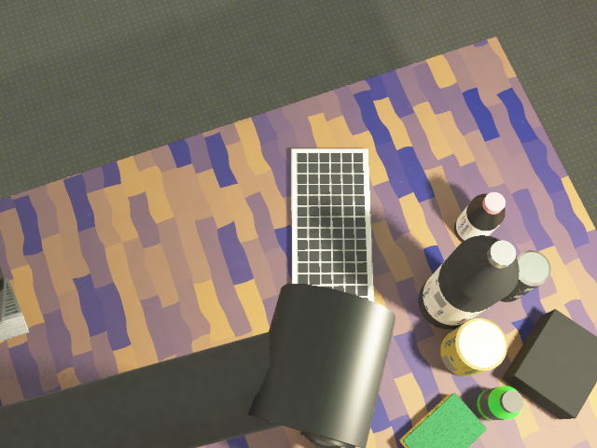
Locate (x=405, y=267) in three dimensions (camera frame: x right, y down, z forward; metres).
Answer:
(0.174, 0.071, 1.120)

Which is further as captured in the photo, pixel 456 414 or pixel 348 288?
pixel 348 288

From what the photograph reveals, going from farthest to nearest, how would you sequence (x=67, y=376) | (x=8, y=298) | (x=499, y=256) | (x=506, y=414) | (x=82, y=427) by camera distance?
(x=67, y=376), (x=506, y=414), (x=499, y=256), (x=8, y=298), (x=82, y=427)

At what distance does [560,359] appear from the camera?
101.6 cm

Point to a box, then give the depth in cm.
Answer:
[556, 365], 101.4 cm

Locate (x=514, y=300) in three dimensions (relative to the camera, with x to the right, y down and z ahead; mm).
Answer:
(341, 120, 1085)

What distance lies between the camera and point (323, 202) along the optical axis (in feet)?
3.718

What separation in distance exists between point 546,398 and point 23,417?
0.786 metres

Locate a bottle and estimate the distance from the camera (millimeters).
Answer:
(500, 403), 969 millimeters

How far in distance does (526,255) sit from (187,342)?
0.529m

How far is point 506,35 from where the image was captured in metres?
2.164

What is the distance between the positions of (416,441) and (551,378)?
21.9 centimetres

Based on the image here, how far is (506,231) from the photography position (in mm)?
1141

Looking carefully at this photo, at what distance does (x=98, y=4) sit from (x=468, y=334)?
1713mm

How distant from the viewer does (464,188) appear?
1.162m

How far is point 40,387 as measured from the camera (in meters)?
1.057

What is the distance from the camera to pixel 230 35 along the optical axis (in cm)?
215.1

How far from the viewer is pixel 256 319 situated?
1092mm
